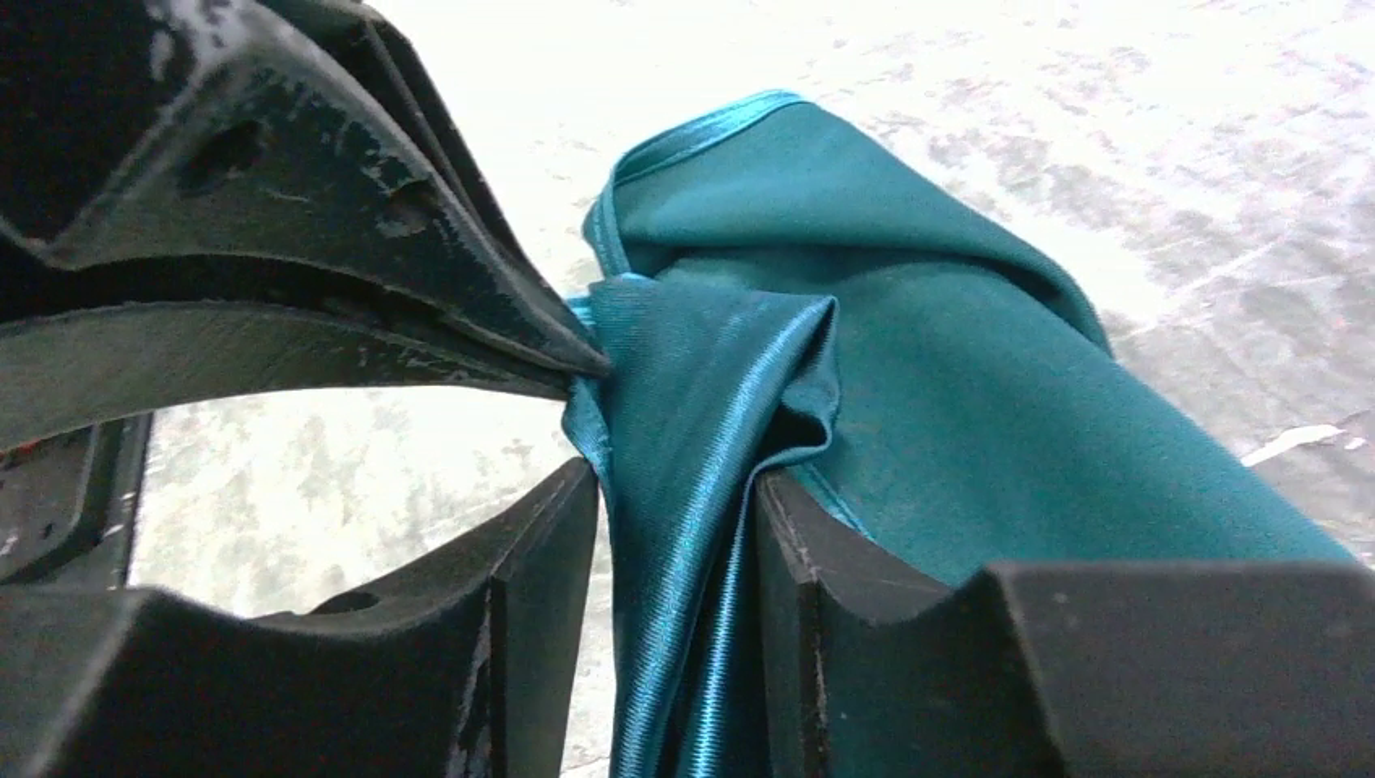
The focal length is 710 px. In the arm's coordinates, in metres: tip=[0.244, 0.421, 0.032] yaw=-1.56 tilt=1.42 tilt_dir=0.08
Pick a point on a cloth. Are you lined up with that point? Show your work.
Cloth: pixel (852, 341)
Spot straight below the gripper: (673, 474)
Error right in the image ≈ 0.039 m
Error up in the image ≈ 0.030 m
Image right, in the arm's axes = (cos(yaw), sin(yaw)) = (cos(-1.56), sin(-1.56)) = (0.011, -1.000)
Image up, in the arm's axes = (-sin(yaw), cos(yaw)) = (1.000, 0.011)
Move = error right × image right + error up × image up = 0.039 × (0.011, -1.000) + 0.030 × (1.000, 0.011) = (0.030, -0.039) m
Goal = tip + move = (0.244, 0.421) + (0.030, -0.039) = (0.274, 0.382) m
Length of the move = √(0.030² + (-0.039)²) = 0.049 m
Lined up (within 0.02 m)? 0.049 ≥ 0.02, so no
